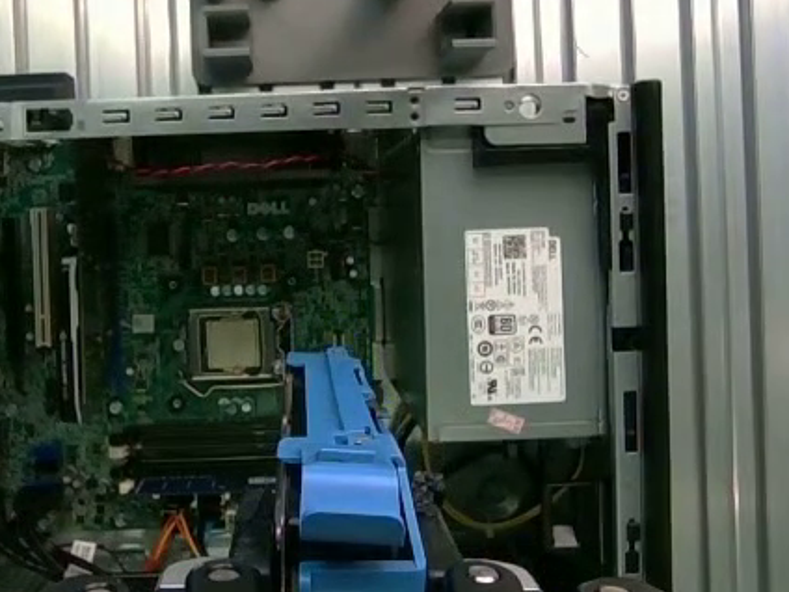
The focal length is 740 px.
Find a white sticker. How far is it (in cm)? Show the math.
Position in the image: (514, 263)
Edge pixels: (512, 229), (518, 403)
Apparent size = sqrt((518 - 512)**2 + (403 - 229)**2) = 174 px
Physical size ~ 7.7 cm
Depth = focal length * physical size / apparent size = 740 * 7.7 / 174 = 32.7 cm
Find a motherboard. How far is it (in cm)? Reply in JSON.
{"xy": [151, 291], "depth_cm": 46.3}
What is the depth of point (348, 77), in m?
0.47
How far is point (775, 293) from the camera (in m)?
0.48
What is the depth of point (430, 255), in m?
0.33
